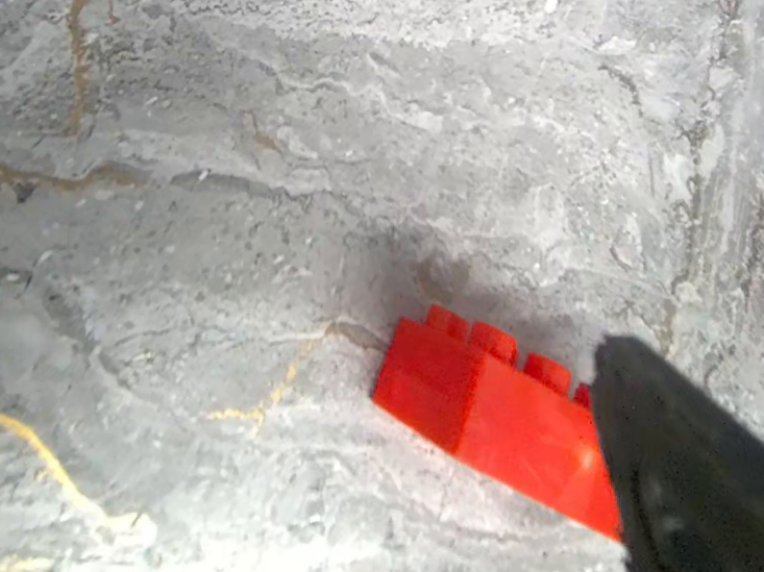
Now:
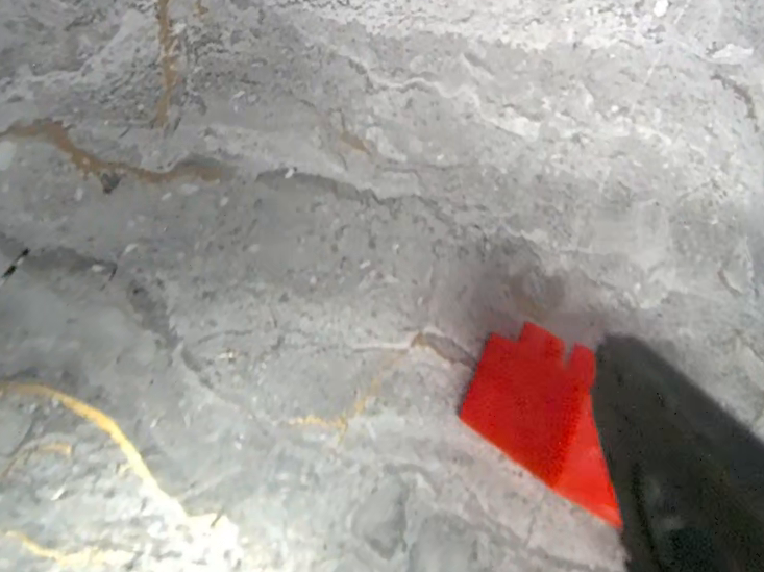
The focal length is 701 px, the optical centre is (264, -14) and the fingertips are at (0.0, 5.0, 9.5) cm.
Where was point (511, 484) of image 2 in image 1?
[423, 462]
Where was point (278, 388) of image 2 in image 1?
[197, 384]
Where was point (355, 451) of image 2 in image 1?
[273, 441]
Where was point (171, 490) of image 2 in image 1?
[90, 492]
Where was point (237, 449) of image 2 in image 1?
[156, 447]
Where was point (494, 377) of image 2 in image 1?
[404, 360]
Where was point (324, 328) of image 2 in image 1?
[240, 323]
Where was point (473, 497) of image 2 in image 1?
[388, 477]
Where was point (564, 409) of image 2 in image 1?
[467, 386]
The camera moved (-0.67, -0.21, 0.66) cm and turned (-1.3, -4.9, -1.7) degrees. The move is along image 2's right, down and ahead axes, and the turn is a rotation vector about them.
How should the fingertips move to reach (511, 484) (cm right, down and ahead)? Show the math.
In image 1: (423, 462)
Lens distortion: small
Without the rotation = (423, 462) rotated by (1.3, 4.9, 1.7) degrees = (470, 455)
Shift in x = 470 - 511 = -41 px
Pixels from centre = 470 - 264 = 206 px
Depth = (focal length * move right - pixels from centre * move ahead) / shift = (701 * (-0.67) - 206 * 0.66) / (-41) = (-469.67 - 135.96) / (-41) = -605.63 / (-41) = 14.8 cm
Right of the camera ~ 5.2 cm
Down from the camera ~ 9.9 cm
From the fingertips = (right, down, depth) - fingertips = (5.2, 9.9, 14.8) - (0.0, 5.0, 9.5) = (5.2, 4.9, 5.3) cm
Between the fingers? no
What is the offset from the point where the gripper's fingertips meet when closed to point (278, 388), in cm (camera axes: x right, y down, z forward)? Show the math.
In image 1: (197, 384)
Lens distortion: small
Without the rotation = (197, 384) rotated by (1.3, 4.9, 1.7) degrees = (246, 360)
Shift in x = 246 - 278 = -32 px
Pixels from centre = 246 - 264 = -18 px
Depth = (focal length * move right - pixels from centre * move ahead) / shift = (701 * (-0.67) - (-18) * 0.66) / (-32) = (-469.67 - (-11.88)) / (-32) = -457.79 / (-32) = 14.3 cm
Right of the camera ~ 0.3 cm
Down from the camera ~ 7.7 cm
From the fingertips = (right, down, depth) - fingertips = (0.3, 7.7, 14.3) - (0.0, 5.0, 9.5) = (0.3, 2.7, 4.8) cm
Between the fingers? no
